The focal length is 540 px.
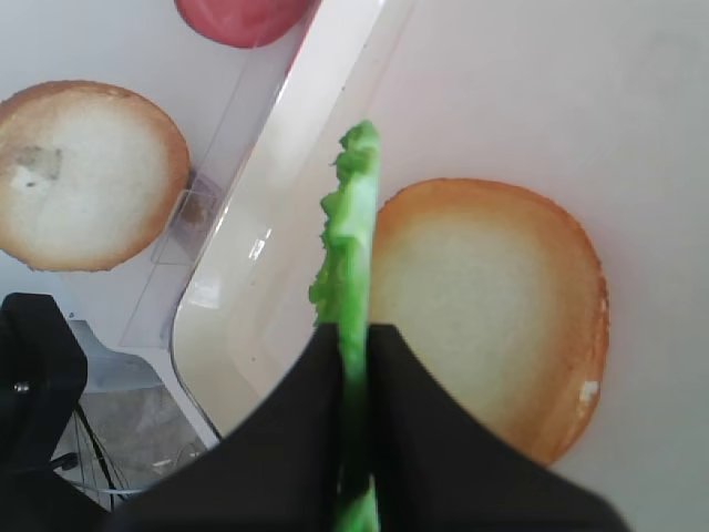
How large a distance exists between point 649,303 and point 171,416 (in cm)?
189.4

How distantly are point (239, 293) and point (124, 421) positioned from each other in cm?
198.4

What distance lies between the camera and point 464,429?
3.02 inches

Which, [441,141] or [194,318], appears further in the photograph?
[194,318]

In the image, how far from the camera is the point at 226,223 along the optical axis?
0.242 m

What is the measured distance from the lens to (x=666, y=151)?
15.9cm

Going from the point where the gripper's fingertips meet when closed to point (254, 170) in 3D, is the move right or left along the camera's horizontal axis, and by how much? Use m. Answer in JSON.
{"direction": "left", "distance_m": 0.045}

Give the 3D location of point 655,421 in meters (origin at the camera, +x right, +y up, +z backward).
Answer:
(0.083, -0.048, -0.152)

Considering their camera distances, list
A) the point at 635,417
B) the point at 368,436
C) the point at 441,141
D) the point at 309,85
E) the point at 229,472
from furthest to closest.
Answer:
the point at 309,85, the point at 441,141, the point at 635,417, the point at 368,436, the point at 229,472

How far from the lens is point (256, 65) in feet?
0.907

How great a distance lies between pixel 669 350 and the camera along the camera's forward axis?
152 mm

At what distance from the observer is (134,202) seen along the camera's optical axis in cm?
27.0

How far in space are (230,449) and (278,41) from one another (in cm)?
23.2

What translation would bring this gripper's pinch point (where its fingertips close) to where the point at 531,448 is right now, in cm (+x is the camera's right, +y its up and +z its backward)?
(5.0, -3.2, -3.4)

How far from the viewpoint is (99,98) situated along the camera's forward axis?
0.236m

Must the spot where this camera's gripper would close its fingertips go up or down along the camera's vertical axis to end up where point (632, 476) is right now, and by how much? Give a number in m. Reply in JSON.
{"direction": "down", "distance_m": 0.039}

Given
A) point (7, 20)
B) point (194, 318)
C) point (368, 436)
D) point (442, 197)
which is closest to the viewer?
point (368, 436)

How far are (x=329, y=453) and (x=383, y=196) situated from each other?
5.74 inches

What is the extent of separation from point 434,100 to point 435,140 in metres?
0.016

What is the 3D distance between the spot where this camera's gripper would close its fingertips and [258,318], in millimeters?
139

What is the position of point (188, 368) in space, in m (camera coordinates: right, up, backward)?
(-0.077, -0.054, -0.246)

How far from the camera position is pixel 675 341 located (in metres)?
0.152

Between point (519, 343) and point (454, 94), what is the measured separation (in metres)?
0.096

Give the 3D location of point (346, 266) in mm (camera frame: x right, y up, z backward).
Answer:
(-2, -3, -104)

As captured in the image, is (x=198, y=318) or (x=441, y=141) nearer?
(x=441, y=141)

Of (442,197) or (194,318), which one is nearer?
(442,197)

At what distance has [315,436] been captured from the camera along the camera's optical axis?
7.5cm
